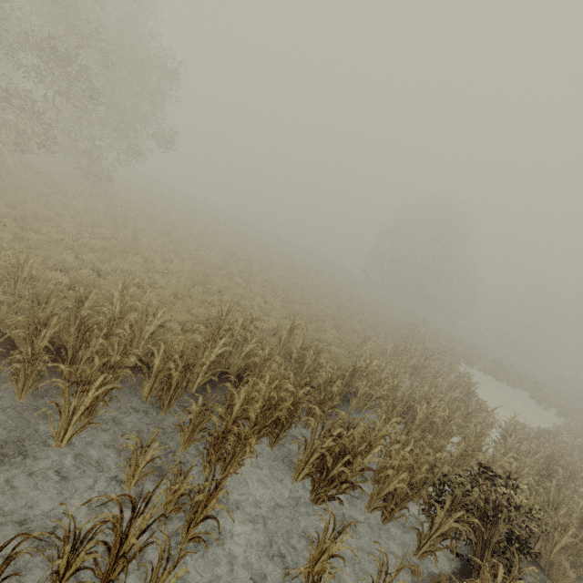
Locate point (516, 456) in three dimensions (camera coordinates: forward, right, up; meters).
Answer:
(10.30, 7.96, -5.84)

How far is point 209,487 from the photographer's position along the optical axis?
3844 millimetres

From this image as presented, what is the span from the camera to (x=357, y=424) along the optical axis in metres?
6.55

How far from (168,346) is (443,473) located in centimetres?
711

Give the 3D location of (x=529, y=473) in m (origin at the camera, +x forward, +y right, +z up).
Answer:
(9.24, 7.55, -5.76)

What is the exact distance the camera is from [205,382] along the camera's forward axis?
7.93 meters

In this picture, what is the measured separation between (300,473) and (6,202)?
15053mm

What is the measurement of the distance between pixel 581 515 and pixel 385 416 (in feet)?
18.7

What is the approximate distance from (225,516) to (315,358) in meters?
5.26

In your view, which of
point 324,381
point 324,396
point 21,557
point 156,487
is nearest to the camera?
point 156,487

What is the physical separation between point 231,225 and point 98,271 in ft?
101

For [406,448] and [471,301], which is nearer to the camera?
[406,448]

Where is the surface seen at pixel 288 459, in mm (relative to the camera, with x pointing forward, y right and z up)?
(6891, -75, -3973)

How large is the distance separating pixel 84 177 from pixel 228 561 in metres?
24.3

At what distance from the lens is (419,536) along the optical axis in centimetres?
605

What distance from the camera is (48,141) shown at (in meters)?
15.2

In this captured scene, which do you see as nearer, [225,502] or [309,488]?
[225,502]

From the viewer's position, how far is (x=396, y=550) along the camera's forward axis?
19.8 feet

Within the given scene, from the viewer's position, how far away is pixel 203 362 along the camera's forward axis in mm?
6207

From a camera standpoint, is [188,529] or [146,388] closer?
[188,529]

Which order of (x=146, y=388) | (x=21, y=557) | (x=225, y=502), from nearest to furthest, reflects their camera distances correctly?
(x=21, y=557) < (x=225, y=502) < (x=146, y=388)
